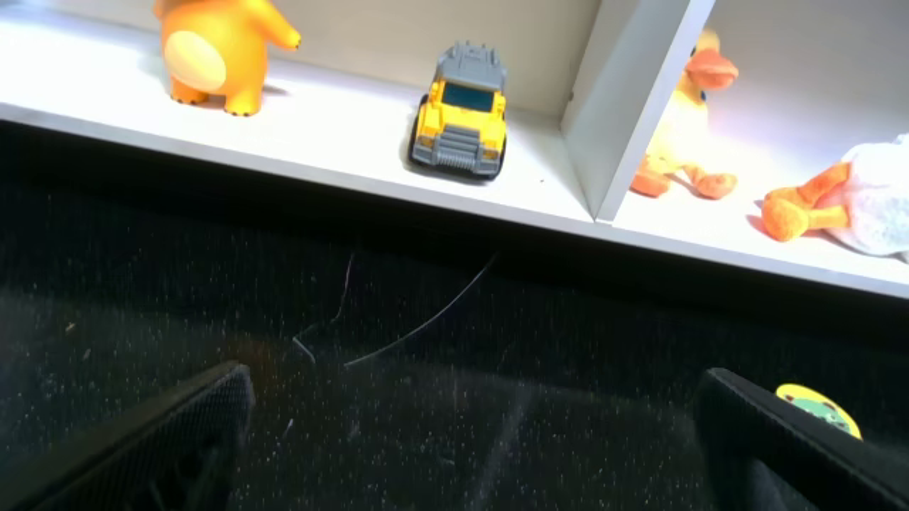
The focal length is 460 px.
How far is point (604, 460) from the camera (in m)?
0.270
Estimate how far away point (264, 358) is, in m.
0.282
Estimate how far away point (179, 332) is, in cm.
28.6
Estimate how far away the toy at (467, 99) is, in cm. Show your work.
Physical size ~ 7.9 cm
Edges: (452, 168), (479, 48)
Apparent size = sqrt((479 - 452)**2 + (168 - 48)**2) = 123 px
Distance = focal length * physical size / apparent size = 460 * 7.9 / 123 = 29.5 cm
